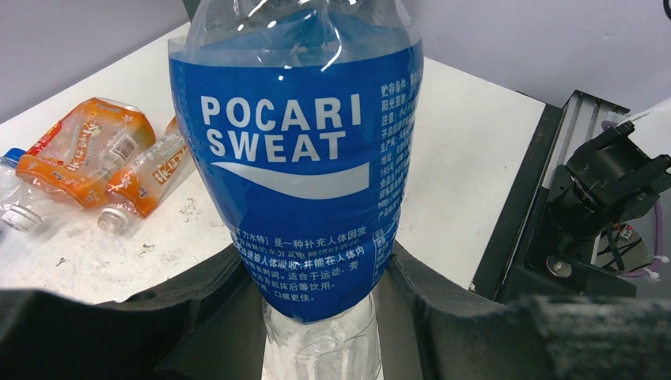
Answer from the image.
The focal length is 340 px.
**To get the orange bottle at (138, 186) farther from the gripper, should someone slide it right or left in the camera image?**
left

**If the robot grabbed at the view's centre and missed the orange bottle at (138, 186), which way should the next attempt move, left or right?**
left

